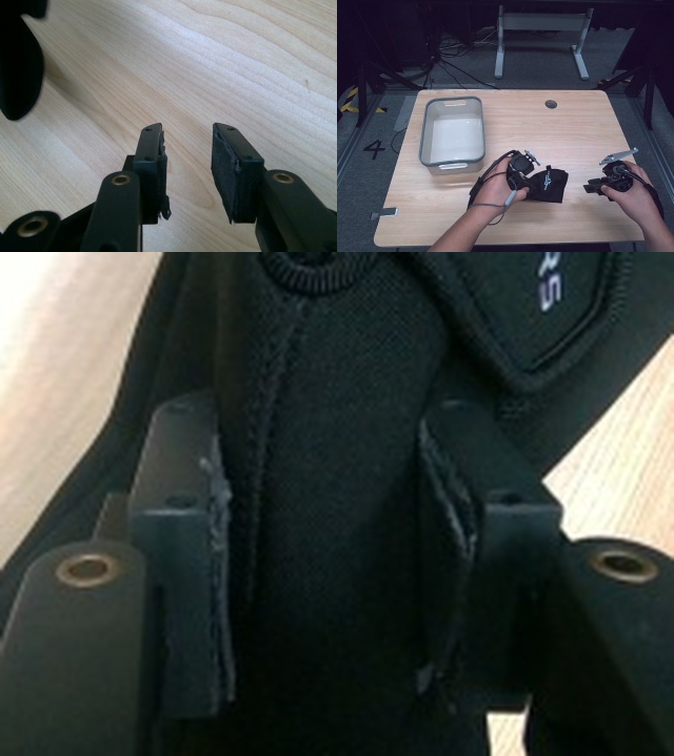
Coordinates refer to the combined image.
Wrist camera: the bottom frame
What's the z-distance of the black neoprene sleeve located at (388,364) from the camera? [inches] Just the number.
3.5

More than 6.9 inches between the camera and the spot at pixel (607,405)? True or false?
false

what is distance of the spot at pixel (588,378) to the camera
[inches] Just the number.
4.6

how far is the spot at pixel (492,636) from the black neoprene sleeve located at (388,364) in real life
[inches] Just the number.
1.3

